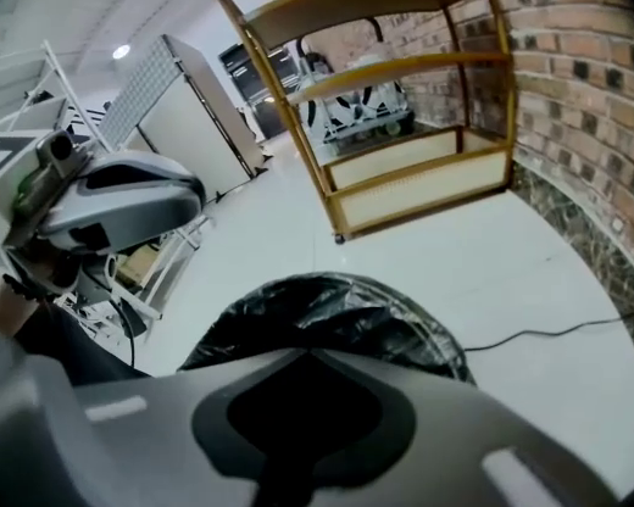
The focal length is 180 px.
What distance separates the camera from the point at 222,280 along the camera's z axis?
2.552 feet

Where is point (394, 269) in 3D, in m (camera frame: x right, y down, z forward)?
(0.213, 0.044, 0.487)

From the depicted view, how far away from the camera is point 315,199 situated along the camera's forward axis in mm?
956

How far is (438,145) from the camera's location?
64.4 centimetres

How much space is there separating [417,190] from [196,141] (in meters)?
2.10

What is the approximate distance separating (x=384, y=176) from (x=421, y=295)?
326mm

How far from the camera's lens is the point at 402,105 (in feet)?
3.25

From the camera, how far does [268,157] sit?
2449 millimetres

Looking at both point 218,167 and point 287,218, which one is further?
point 218,167

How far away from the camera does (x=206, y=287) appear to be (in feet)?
2.63

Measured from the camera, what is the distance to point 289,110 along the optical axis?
0.38 metres

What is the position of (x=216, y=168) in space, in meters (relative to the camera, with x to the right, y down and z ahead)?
(-1.091, -0.940, 1.774)

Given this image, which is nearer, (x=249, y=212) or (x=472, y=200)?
(x=472, y=200)

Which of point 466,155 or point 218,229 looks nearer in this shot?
point 466,155

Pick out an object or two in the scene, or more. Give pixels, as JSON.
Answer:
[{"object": "black plastic trash bag", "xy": [331, 311]}]

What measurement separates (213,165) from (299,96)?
73.83 inches

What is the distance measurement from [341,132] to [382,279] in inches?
41.96

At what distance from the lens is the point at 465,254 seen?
16.77 inches
